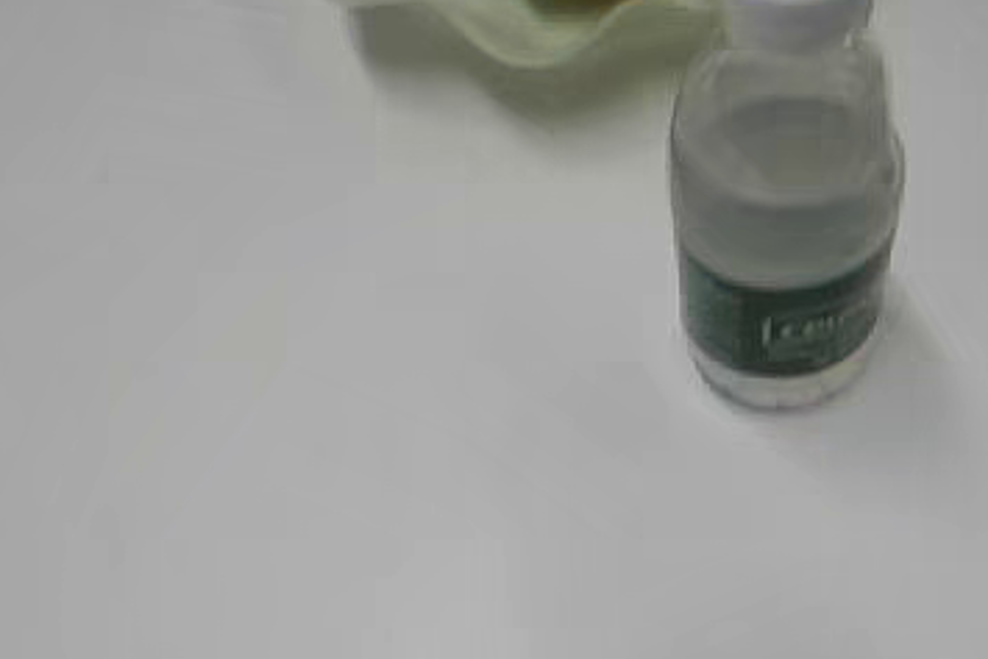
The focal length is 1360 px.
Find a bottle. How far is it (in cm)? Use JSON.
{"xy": [783, 154], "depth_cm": 31.2}
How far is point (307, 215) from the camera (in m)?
0.46
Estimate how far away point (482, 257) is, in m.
0.45
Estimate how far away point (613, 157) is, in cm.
46.3
